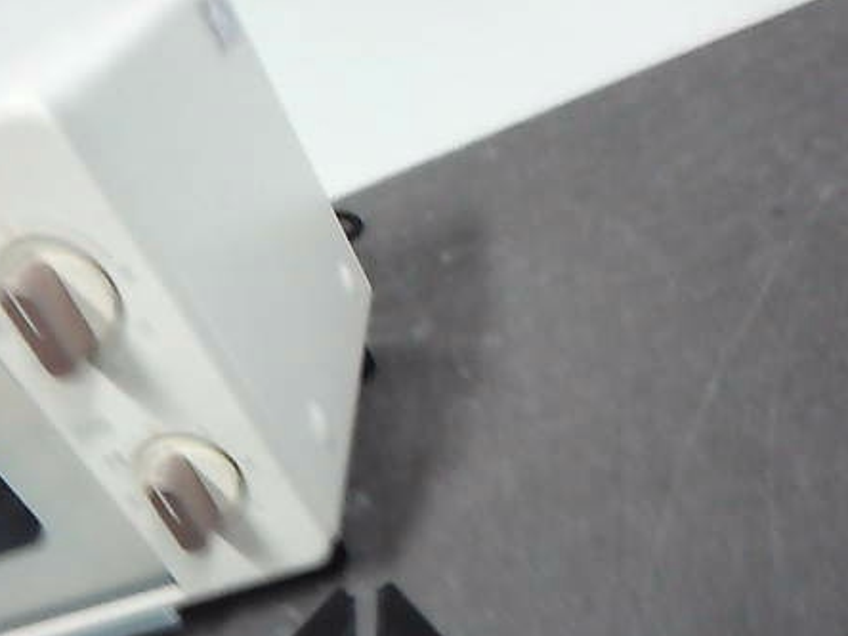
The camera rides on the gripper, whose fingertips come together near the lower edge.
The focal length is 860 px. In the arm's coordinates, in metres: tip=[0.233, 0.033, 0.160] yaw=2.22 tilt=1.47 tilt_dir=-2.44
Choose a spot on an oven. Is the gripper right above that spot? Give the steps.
Oven: pixel (79, 371)
Spot straight below the gripper: below the image
Error right in the image ≈ -0.094 m
Error up in the image ≈ 0.151 m
Image right, in the arm's axes = (cos(yaw), sin(yaw)) = (cos(2.22), sin(2.22)) = (-0.605, 0.797)
Image up, in the arm's axes = (-sin(yaw), cos(yaw)) = (-0.797, -0.605)
Move = error right * image right + error up * image up = -0.094 * (-0.605, 0.797) + 0.151 * (-0.797, -0.605) = (-0.063, -0.166) m
New position = tip + move = (0.233, 0.033) + (-0.063, -0.166) = (0.170, -0.133) m
Distance to move = sqrt((-0.063)^2 + (-0.166)^2) = 0.178 m
Lined up (within 0.02 m)? 0.178 >= 0.02, so no
